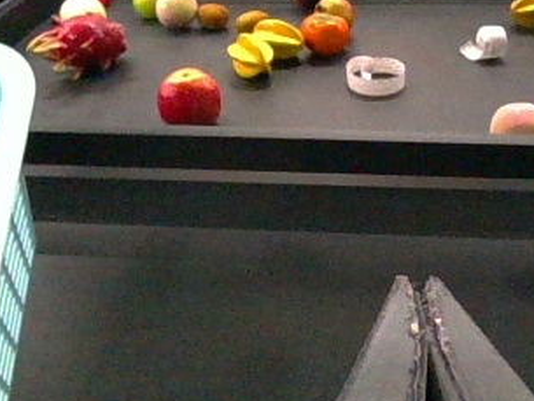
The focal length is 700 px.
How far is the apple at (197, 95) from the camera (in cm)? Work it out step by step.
True size ~ 9.1 cm
Edges: (158, 95), (219, 95)
Size in pixels = 219 - 158 = 61 px
Depth = focal length * true size / size in pixels = 700 * 9.1 / 61 = 104.4 cm
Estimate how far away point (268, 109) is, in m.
1.112
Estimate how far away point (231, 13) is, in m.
1.493
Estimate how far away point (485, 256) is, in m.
0.779
